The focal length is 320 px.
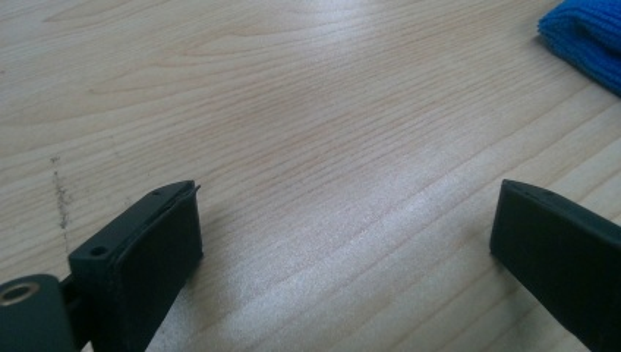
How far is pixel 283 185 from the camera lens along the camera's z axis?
0.353 ft

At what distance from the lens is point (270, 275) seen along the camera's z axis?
0.310 feet

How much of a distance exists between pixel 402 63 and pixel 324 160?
0.187ft

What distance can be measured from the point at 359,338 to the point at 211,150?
7.8cm

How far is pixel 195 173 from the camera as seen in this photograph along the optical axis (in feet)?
0.361

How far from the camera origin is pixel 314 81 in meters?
0.128

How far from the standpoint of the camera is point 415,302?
90 mm

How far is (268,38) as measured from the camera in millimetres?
140

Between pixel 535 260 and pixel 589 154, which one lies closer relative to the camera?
pixel 535 260

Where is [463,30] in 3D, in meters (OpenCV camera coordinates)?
(0.068, -0.065, 0.141)

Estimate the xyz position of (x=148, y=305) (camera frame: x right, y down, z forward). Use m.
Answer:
(-0.033, 0.027, 0.065)

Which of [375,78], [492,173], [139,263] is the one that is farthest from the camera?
[375,78]

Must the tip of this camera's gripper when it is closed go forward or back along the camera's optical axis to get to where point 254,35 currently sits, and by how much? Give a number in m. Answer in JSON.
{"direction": "forward", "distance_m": 0.027}

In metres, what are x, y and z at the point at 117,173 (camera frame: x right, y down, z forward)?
(-0.068, -0.001, 0.111)

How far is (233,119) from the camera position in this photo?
0.120 m

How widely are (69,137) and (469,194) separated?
0.475 ft

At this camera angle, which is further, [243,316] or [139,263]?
[243,316]

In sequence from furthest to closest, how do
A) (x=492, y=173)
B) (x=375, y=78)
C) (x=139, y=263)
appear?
1. (x=375, y=78)
2. (x=492, y=173)
3. (x=139, y=263)

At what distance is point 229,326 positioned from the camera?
88mm

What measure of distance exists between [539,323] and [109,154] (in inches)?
5.79

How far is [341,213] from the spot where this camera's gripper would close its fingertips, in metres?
0.012

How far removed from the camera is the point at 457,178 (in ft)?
0.354

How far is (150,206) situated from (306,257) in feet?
0.153

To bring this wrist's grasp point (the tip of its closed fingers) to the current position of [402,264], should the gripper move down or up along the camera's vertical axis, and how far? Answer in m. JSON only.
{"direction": "down", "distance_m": 0.019}

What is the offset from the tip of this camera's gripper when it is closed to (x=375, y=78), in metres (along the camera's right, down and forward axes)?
(0.017, -0.047, 0.015)

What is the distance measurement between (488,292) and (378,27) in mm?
115

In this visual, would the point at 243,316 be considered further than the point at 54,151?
No
